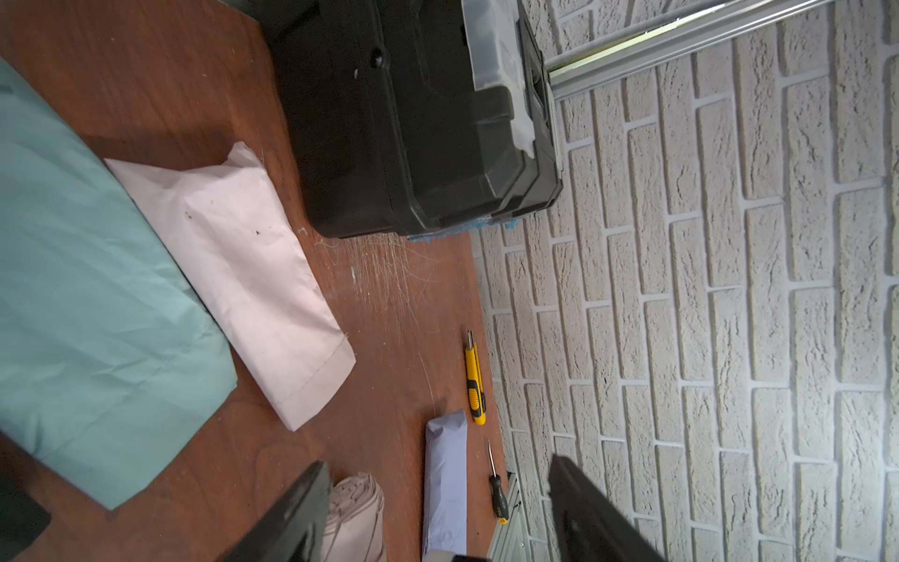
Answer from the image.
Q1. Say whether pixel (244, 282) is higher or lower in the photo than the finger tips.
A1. Higher

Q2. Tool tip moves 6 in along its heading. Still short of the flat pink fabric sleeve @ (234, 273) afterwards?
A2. No

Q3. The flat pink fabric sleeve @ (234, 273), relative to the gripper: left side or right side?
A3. Left

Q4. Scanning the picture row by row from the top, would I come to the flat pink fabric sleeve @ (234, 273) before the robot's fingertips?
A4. Yes

